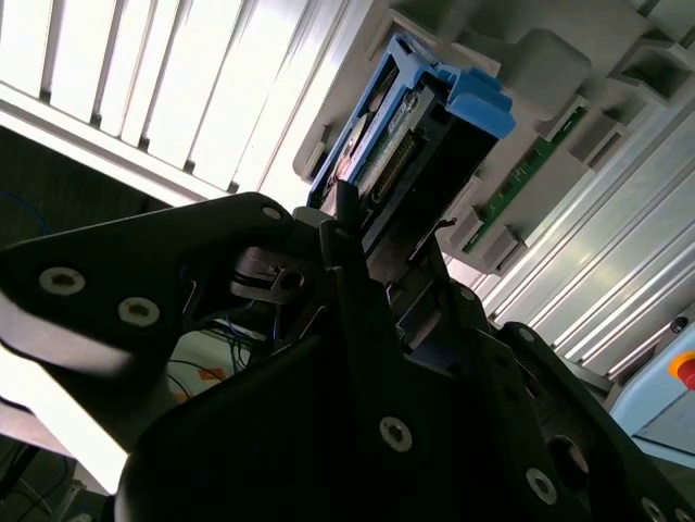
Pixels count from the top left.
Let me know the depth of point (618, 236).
14.7 in.
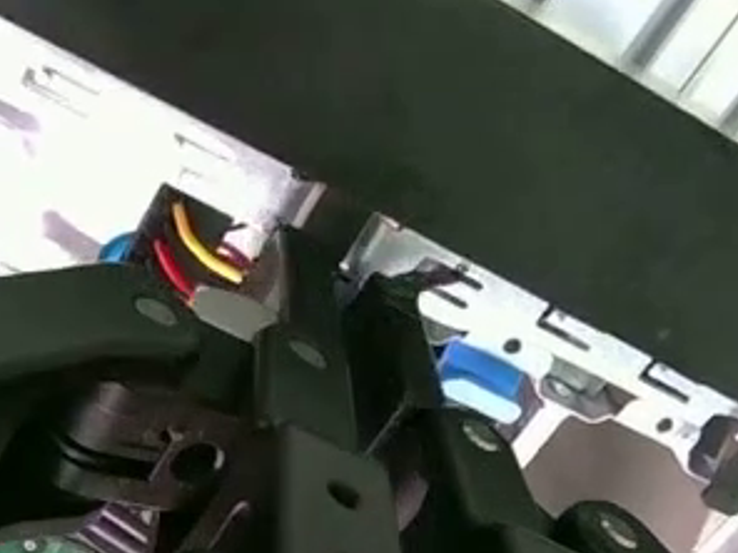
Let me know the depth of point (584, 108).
6.0 in.
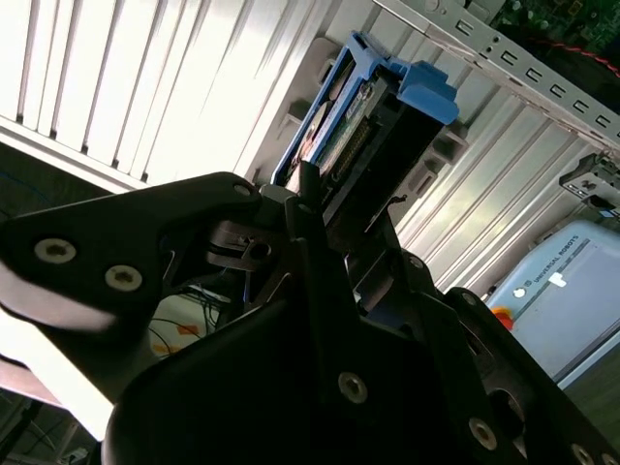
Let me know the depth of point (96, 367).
2.5 in.
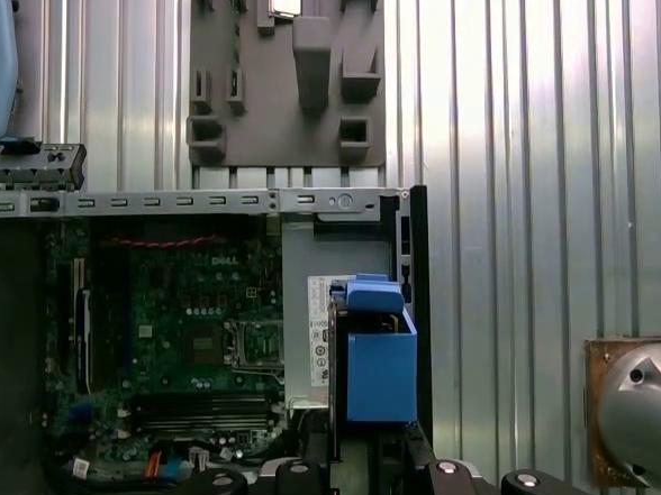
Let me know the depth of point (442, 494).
3.9 in.
